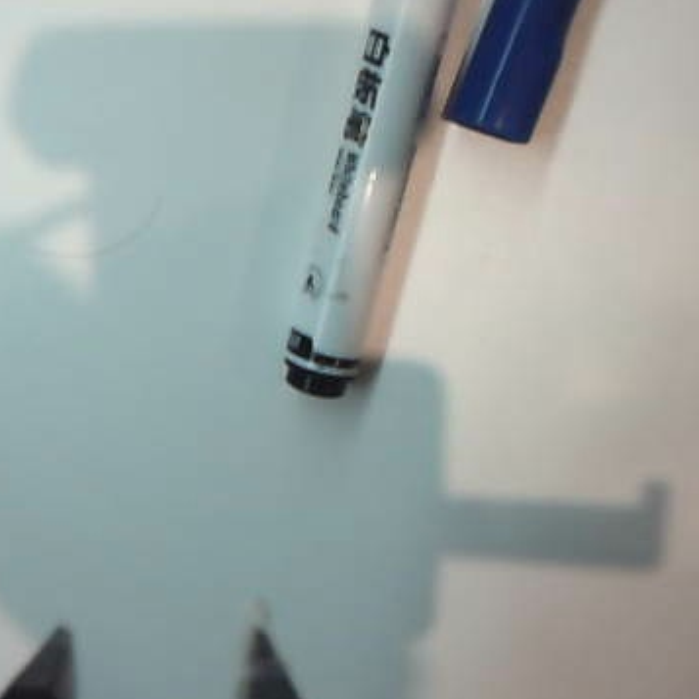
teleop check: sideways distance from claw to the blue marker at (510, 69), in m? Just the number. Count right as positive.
0.056
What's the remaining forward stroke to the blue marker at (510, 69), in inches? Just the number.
3.9
